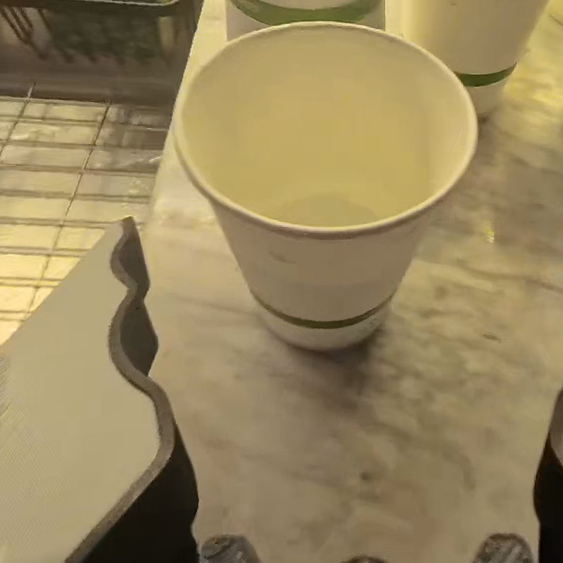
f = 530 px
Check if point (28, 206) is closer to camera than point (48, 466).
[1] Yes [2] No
[2] No
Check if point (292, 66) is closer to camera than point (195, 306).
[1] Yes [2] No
[1] Yes
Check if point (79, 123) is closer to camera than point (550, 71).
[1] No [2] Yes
[1] No
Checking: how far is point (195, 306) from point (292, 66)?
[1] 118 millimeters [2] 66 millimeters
[1] 118 millimeters
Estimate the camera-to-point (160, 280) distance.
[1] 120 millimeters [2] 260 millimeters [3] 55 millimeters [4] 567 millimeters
[2] 260 millimeters
